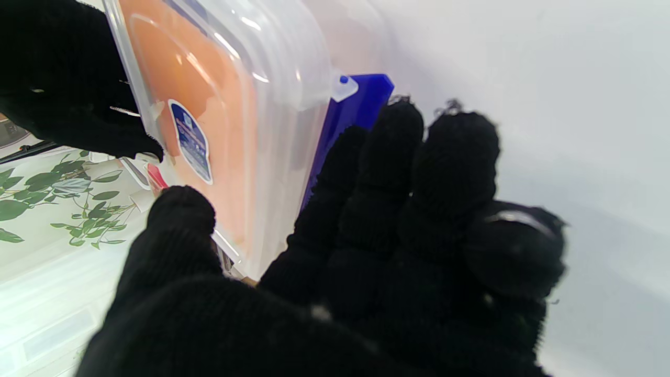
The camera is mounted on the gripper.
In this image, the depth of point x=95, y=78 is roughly 19.1 centimeters.
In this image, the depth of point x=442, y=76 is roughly 12.9 centimeters.
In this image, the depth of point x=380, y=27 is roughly 13.7 centimeters.
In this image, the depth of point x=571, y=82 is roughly 10.1 centimeters.
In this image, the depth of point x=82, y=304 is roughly 54.2 centimeters.
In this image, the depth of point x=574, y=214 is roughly 12.1 centimeters.
